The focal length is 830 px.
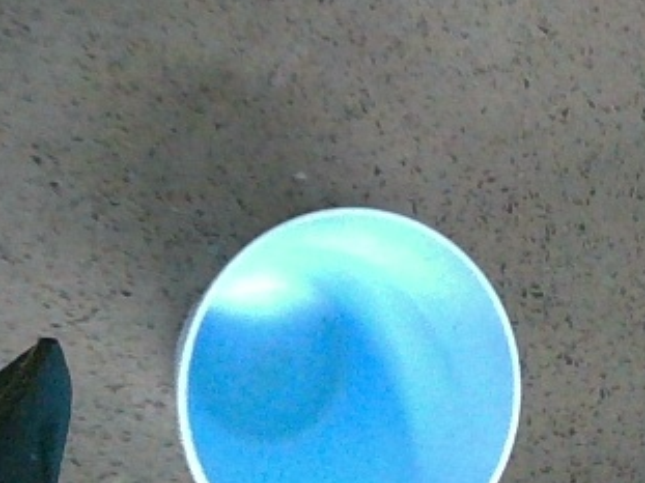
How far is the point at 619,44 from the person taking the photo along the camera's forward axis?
1.006 feet

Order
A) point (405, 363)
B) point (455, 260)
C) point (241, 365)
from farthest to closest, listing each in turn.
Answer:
point (241, 365), point (405, 363), point (455, 260)

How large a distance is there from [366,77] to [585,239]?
3.79 inches

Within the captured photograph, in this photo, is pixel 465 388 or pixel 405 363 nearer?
pixel 465 388

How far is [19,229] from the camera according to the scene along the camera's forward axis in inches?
9.25

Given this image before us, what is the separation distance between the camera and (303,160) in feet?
0.864

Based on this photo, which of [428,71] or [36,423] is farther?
[428,71]

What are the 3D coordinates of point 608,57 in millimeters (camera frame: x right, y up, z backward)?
(106, 69, -305)

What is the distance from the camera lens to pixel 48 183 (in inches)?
9.41

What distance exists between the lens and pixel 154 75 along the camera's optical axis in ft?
0.828

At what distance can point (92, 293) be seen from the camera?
239mm

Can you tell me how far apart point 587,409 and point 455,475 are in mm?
115

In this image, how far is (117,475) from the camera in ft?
0.772

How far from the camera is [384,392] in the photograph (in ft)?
0.749

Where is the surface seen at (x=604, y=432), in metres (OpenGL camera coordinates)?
(0.095, -0.064, -0.283)

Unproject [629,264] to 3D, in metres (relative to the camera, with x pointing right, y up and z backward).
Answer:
(0.109, -0.008, -0.296)

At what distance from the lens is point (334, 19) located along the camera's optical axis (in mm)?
273

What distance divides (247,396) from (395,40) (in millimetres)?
127

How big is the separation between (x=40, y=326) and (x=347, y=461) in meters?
0.093

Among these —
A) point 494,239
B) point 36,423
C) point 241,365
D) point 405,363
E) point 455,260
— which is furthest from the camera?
point 494,239

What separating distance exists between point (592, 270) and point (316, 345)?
10.6cm

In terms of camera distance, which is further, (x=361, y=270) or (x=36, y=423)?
(x=361, y=270)

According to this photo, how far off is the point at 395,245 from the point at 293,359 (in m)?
0.069
